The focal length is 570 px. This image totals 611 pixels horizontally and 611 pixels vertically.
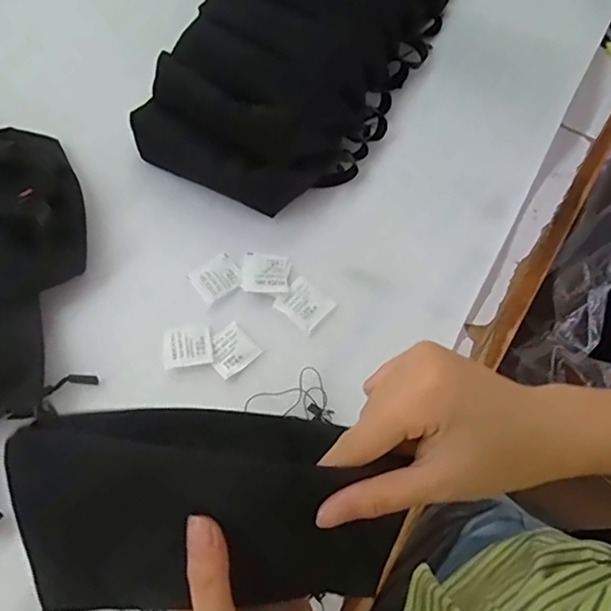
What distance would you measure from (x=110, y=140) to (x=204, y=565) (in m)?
0.47

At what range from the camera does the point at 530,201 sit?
566 mm

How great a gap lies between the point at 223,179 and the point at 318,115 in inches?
4.19

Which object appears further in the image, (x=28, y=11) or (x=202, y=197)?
(x=28, y=11)

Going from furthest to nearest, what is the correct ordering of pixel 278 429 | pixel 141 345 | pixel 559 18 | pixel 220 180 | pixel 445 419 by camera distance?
pixel 559 18 → pixel 220 180 → pixel 141 345 → pixel 278 429 → pixel 445 419

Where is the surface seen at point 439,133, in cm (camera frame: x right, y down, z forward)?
(13.9, -17.9, 59.6)

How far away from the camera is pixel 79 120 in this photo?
2.000 ft

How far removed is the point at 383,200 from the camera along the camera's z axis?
0.56 m

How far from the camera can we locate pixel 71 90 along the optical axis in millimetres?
636

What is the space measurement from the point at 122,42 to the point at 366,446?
59.1 cm

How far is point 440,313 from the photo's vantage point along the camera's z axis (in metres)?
0.51

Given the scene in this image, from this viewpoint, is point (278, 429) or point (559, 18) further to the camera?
point (559, 18)

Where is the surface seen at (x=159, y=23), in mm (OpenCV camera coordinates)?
(-165, -318, 647)

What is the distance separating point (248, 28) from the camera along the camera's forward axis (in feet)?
1.73

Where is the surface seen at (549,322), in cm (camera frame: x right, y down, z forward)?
(29.9, 2.1, 70.4)

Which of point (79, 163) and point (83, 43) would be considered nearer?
point (79, 163)

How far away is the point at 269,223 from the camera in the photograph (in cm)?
53.7

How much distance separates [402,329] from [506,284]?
0.370ft

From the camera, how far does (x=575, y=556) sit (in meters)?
0.42

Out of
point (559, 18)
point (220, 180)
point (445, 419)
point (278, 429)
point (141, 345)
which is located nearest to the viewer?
point (445, 419)

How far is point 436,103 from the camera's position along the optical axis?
2.016 ft

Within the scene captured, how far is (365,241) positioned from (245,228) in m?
0.11

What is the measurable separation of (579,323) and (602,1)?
0.38 meters
